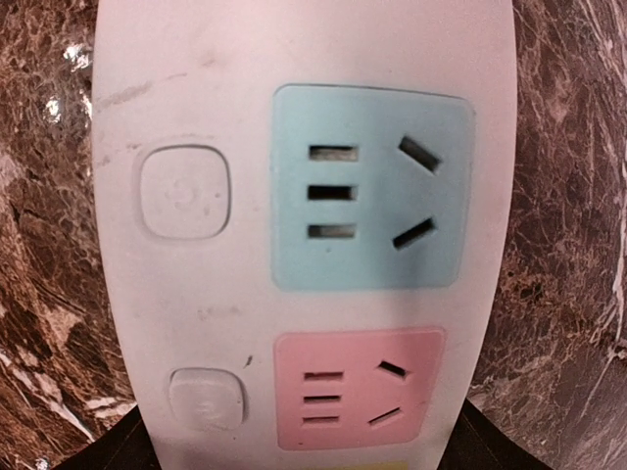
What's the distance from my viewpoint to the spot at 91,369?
The camera sees the spot at 91,369 at a depth of 0.092 metres.
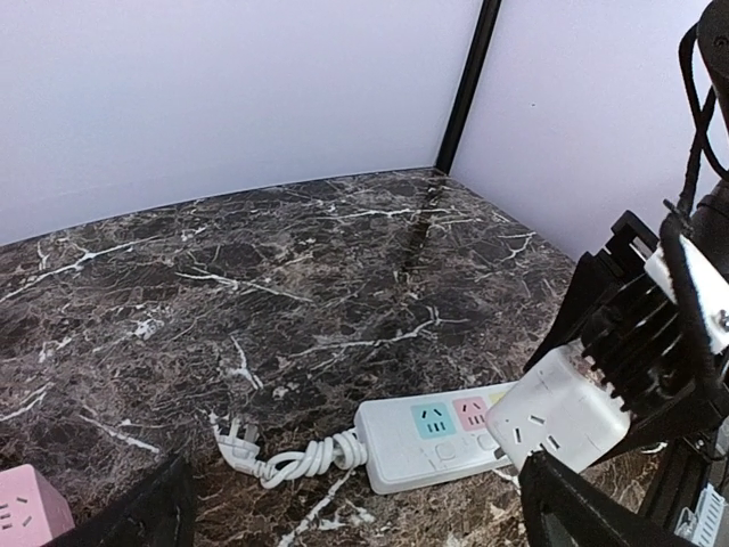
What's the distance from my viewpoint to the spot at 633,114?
The camera sees the spot at 633,114 at a depth of 0.563 metres.
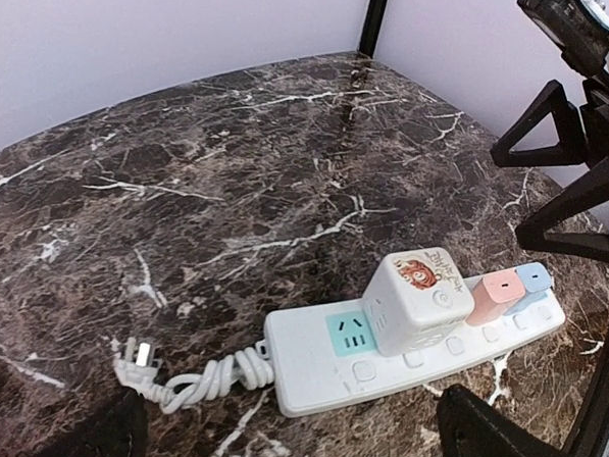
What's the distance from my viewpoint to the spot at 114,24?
The camera sees the spot at 114,24 at a depth of 0.407 metres.
